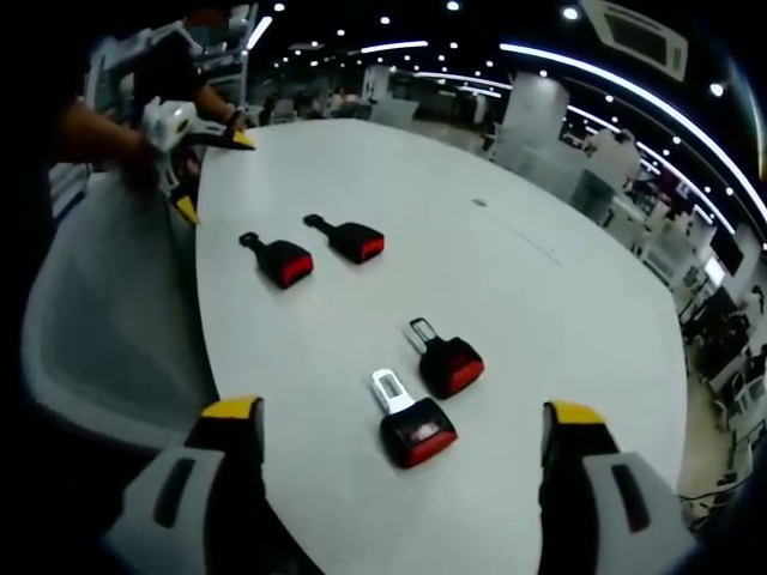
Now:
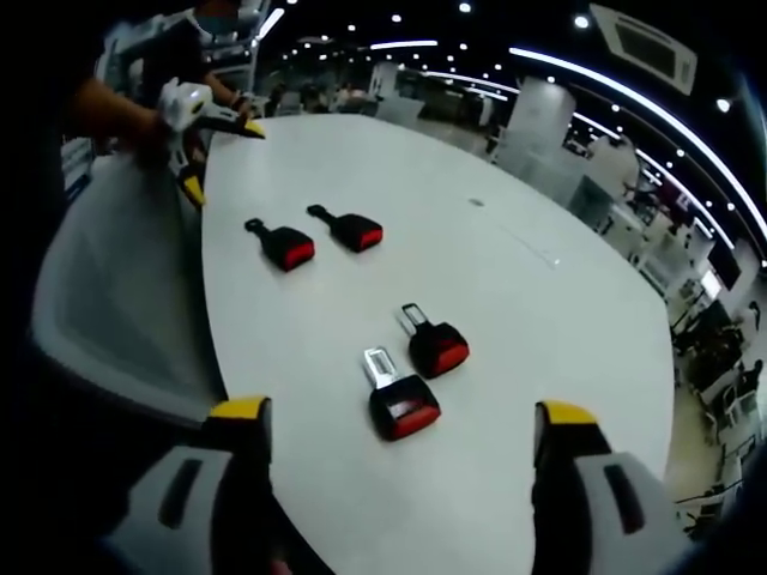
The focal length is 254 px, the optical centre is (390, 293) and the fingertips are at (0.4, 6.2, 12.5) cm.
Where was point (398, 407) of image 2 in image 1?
[412, 433]
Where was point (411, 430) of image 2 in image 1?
[426, 456]
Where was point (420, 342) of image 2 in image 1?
[431, 360]
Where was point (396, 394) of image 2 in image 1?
[408, 420]
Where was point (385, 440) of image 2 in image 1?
[399, 468]
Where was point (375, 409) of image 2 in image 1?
[387, 435]
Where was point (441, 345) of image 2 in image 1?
[454, 363]
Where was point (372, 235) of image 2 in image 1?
[373, 244]
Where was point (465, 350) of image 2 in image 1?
[480, 366]
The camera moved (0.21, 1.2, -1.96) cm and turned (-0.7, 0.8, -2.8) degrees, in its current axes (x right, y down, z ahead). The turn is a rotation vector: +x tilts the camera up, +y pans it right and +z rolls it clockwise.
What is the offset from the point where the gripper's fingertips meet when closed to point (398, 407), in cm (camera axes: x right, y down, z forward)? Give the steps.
Match in image 1: (412, 433)
Lens distortion: too large to triangulate
Estimated depth ~ 18.6 cm
Right of the camera ~ 0.6 cm
Down from the camera ~ 8.9 cm
From the fingertips = (right, down, depth) - fingertips = (0.6, 8.9, 18.6) - (0.4, 6.2, 12.5) = (0.2, 2.7, 6.1) cm
Is that point where the fingertips would close? no
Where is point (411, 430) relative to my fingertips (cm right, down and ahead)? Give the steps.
Match in image 1: (426, 456)
Lens distortion: too large to triangulate
Estimated depth ~ 18.3 cm
Right of the camera ~ 1.7 cm
Down from the camera ~ 11.0 cm
From the fingertips = (right, down, depth) - fingertips = (1.7, 11.0, 18.3) - (0.4, 6.2, 12.5) = (1.3, 4.8, 5.8) cm
Is that point where the fingertips would close? no
